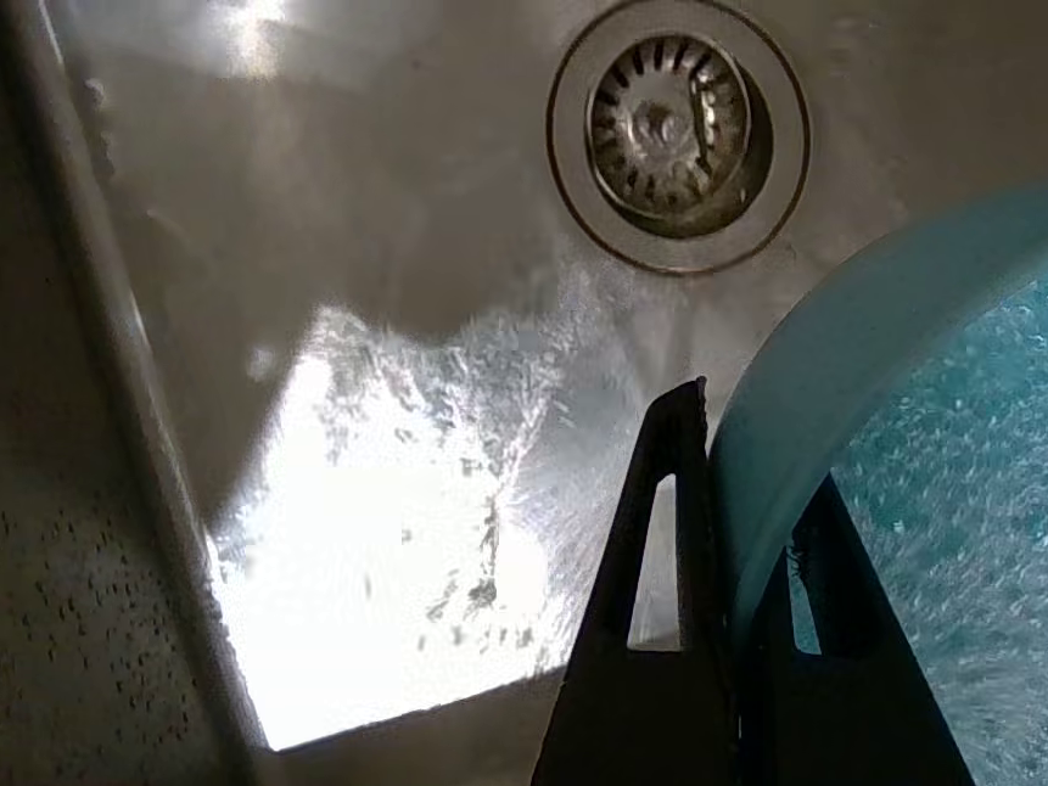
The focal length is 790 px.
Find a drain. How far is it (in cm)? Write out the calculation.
Location: (676, 101)
Edges: (549, 136), (807, 136)
Span in pixels = 807 - 549 = 258 px
Real span ≈ 11.4 cm
Depth = focal length · real span / span in pixels = 790 · 11.4 / 258 = 34.9 cm
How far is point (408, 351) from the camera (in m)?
0.32
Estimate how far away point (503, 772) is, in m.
0.36
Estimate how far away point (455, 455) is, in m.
0.33
